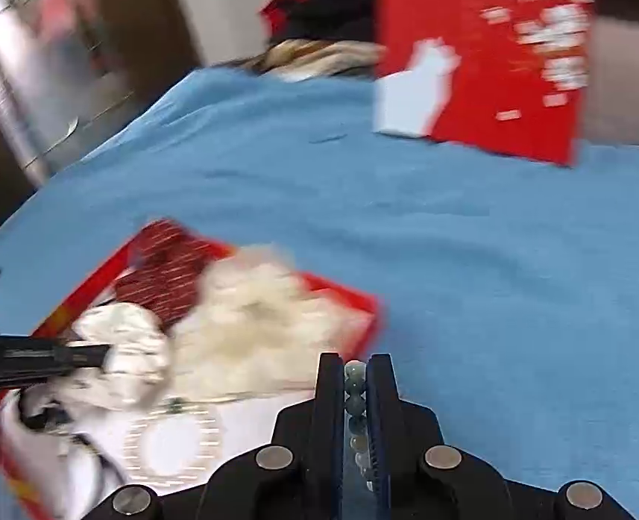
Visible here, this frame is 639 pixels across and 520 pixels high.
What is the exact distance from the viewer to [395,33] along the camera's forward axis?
0.47m

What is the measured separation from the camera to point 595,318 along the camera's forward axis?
27.0 cm

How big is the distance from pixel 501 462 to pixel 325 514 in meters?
0.20

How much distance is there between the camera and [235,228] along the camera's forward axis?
442mm

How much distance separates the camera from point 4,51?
78.6cm

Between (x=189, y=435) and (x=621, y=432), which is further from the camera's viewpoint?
(x=189, y=435)

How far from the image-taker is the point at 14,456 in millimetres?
285

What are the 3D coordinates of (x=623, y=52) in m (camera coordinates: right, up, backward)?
(0.334, 0.229, -0.387)

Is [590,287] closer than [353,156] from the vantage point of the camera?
Yes

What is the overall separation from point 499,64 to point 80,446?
504 millimetres

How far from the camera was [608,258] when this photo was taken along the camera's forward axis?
30.6 cm

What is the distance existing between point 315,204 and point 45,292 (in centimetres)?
31.6

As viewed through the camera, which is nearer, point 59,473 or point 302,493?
point 302,493

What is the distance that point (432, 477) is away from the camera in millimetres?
69

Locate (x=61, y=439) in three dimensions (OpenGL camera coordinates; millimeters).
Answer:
(-197, -136, -290)

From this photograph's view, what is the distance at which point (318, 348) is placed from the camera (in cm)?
28.0

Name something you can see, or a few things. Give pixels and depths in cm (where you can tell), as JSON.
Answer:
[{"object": "red box lid", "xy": [482, 46], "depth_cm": 41.1}, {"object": "pale bead bracelet", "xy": [356, 404]}, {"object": "blue cloth", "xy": [505, 255], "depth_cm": 33.3}]

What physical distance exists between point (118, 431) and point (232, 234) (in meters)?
0.22
